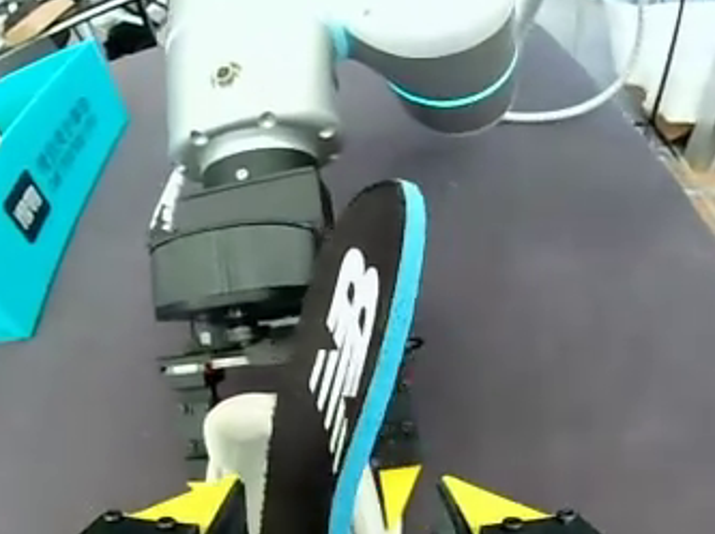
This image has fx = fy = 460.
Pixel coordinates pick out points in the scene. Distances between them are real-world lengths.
Question: Report the point-to-point distance between the spot at (x=662, y=346) and the spot at (x=628, y=243). Reply in plain English.
Answer: It's about 0.101 m.

Question: Estimate the distance from the camera to the spot at (x=458, y=425). Reply in plain English.
Answer: Depth: 0.262 m.

Question: Quick check: how far is the spot at (x=458, y=425) from the spot at (x=35, y=528)? Reply in plain English.
Answer: Best guess: 0.310 m.

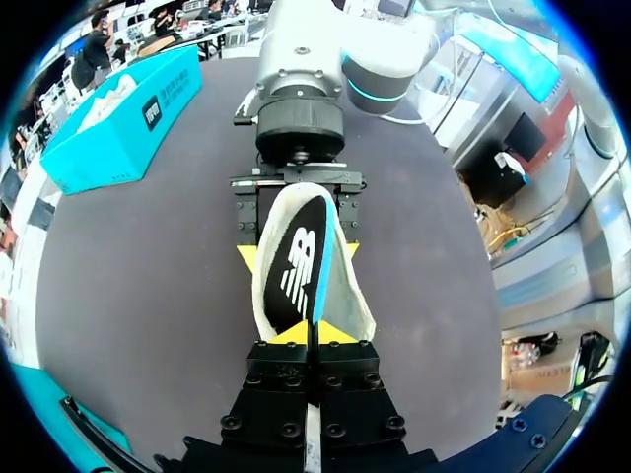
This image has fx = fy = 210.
Question: Report the point-to-point distance between the spot at (x=207, y=370) and the black insole at (x=293, y=272). Reply in plain English.
Answer: It's about 0.165 m.

Question: Estimate the distance from the camera to the black insole at (x=293, y=272). Reply in plain English.
Answer: Depth: 0.132 m.

Question: Quick check: how far is the shoe at (x=350, y=302) from the spot at (x=196, y=290)? Reply in plain English.
Answer: Best guess: 0.176 m.

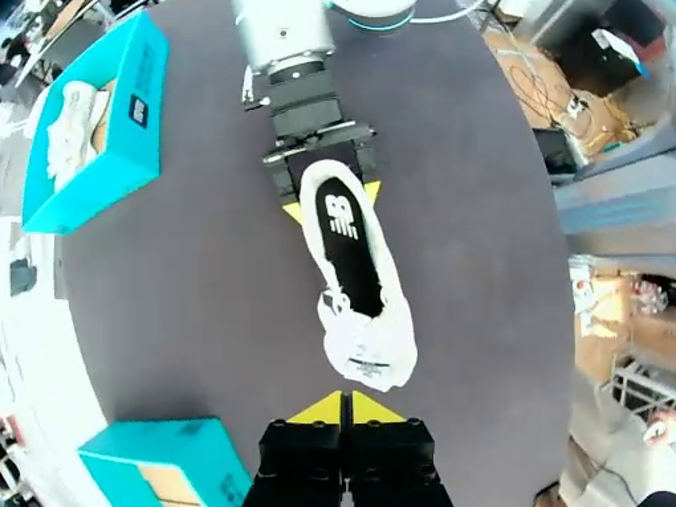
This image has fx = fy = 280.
Question: Report the point-to-point distance between the dark insole at (x=353, y=245) and the spot at (x=316, y=213). Reply in plain English.
Answer: It's about 0.059 m.

Question: Estimate the distance from the camera to the dark insole at (x=353, y=245). Reply in plain English.
Answer: Depth: 0.340 m.

Question: Quick check: how far is the spot at (x=305, y=319) from the spot at (x=240, y=225)? Reply in plain English.
Answer: Best guess: 0.163 m.

